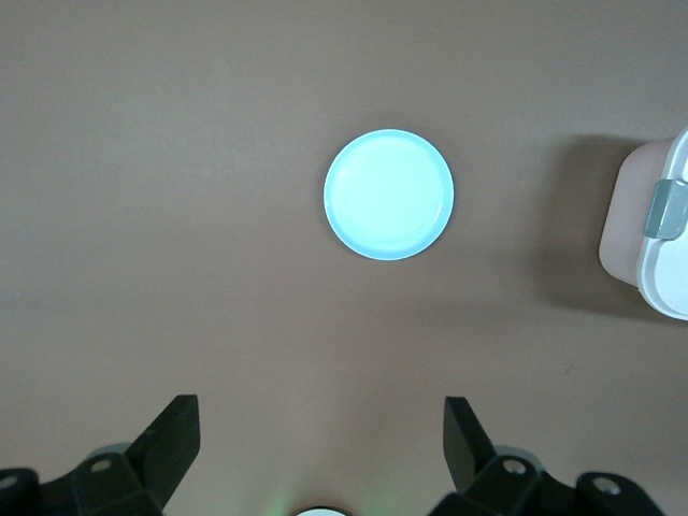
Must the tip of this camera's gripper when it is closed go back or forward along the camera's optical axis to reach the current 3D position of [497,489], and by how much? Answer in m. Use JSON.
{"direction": "back", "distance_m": 0.068}

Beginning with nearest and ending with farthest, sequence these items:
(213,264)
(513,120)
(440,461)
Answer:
(513,120) → (213,264) → (440,461)

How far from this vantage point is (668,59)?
56.9 centimetres

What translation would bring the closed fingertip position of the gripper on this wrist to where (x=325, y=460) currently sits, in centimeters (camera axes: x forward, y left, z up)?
(52.7, 2.7, -26.8)

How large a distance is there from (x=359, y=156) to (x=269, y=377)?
37.4cm

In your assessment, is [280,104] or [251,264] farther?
[251,264]

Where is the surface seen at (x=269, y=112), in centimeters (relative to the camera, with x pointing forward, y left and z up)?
(60.1, 11.3, 21.8)

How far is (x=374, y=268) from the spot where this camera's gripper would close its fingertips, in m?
0.475

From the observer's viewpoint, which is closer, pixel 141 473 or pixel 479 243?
pixel 141 473

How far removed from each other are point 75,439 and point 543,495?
82.7cm

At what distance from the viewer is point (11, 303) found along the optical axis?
66.6 centimetres

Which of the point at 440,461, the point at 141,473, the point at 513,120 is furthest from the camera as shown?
the point at 440,461

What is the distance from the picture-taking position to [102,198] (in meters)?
0.632

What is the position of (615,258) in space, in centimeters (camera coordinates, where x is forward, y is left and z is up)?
(55.9, -36.2, 0.6)

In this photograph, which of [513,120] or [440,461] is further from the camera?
[440,461]

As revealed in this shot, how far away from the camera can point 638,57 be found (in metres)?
0.570

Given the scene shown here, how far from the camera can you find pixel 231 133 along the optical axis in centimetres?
60.8

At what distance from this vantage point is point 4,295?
2.179 ft

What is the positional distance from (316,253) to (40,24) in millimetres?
513

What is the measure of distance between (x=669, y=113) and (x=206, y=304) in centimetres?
73.0

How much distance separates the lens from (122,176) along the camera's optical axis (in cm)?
62.5

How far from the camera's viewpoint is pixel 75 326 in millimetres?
669

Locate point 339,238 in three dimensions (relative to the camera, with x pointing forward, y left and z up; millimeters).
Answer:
(627, 12, 37)

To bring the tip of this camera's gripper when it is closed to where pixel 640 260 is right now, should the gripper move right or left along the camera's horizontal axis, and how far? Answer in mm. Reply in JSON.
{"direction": "right", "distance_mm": 346}

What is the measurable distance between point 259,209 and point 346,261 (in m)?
0.153

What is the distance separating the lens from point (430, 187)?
23.72 inches

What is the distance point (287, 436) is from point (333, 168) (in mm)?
440
